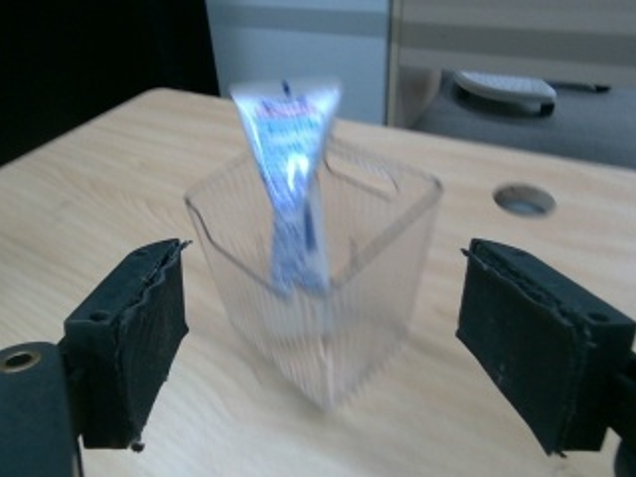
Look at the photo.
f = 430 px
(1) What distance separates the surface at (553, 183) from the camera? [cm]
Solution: 41.5 cm
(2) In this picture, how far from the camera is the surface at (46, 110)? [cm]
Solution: 112.4 cm
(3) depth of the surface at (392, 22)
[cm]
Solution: 129.3 cm
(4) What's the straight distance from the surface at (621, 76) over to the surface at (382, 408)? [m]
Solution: 1.345 m
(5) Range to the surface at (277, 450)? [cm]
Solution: 23.5 cm
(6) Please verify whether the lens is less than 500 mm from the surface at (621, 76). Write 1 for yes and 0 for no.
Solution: 0
